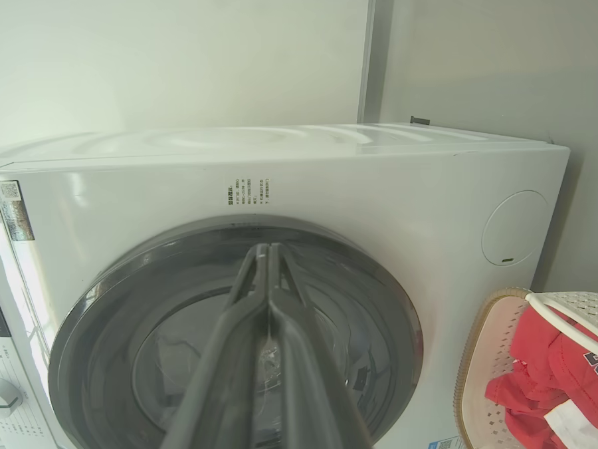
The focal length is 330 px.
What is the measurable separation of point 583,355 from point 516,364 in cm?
11.2

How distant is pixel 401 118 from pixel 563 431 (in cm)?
77.0

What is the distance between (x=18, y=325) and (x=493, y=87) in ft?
2.70

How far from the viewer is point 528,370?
0.42 meters

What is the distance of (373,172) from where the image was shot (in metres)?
0.40

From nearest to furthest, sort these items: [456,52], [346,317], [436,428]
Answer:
[346,317]
[436,428]
[456,52]

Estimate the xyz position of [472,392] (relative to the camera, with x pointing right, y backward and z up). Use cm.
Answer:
(25.9, -48.5, -25.1)

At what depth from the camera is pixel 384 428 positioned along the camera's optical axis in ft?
1.60

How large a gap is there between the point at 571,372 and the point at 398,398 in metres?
0.21

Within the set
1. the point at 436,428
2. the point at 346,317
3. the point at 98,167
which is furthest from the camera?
the point at 436,428

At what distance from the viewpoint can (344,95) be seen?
3.133 ft

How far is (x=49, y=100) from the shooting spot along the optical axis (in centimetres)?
80.2

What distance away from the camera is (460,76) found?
2.297ft

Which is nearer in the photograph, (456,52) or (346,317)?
(346,317)

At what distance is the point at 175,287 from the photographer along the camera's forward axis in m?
0.37

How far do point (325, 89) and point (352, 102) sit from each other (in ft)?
0.29

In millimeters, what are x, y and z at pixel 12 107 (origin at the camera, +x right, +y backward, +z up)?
(-712, -789, 293)

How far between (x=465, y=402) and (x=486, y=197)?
0.31m

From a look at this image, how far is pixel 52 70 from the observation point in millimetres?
782

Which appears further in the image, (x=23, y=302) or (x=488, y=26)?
(x=488, y=26)

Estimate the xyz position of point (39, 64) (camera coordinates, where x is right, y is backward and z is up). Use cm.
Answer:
(-62.4, -77.2, 38.7)

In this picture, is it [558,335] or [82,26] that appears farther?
[82,26]

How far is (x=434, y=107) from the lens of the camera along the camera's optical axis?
787 mm
